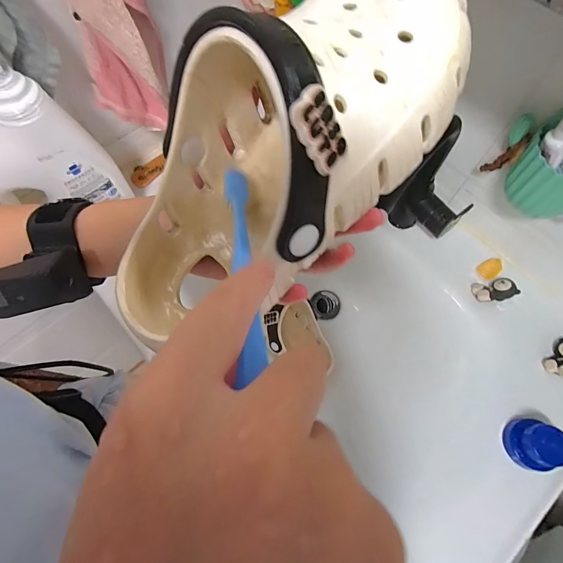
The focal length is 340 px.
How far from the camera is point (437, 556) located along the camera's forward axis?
437 millimetres

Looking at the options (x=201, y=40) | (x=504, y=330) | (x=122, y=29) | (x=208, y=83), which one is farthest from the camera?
(x=504, y=330)

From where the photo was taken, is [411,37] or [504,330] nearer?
[411,37]

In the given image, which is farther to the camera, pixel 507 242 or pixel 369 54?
pixel 507 242

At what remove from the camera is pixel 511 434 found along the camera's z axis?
45.2cm

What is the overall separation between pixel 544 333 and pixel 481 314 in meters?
0.084

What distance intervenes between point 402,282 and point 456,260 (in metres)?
0.092

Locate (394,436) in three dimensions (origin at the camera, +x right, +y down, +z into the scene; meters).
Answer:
(0.188, 0.258, 0.564)

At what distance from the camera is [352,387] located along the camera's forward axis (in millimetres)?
619

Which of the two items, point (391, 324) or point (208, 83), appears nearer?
point (208, 83)

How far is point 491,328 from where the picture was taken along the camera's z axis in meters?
0.539

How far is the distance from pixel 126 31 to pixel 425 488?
0.734 meters

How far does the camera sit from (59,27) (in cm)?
42.5

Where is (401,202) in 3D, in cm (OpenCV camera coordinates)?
(19.6, -12.8, 55.0)

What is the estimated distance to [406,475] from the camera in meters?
0.523

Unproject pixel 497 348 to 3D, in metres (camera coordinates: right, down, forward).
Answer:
(0.339, 0.105, 0.531)

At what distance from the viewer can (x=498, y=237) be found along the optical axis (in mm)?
537

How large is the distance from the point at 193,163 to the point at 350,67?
95 millimetres

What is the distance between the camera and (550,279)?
49.9 cm

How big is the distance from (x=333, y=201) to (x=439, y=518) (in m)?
0.517

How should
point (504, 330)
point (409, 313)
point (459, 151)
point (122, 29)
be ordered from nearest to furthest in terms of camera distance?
point (122, 29) < point (459, 151) < point (504, 330) < point (409, 313)

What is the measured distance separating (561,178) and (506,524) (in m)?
0.422

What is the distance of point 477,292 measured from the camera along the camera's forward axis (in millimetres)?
518
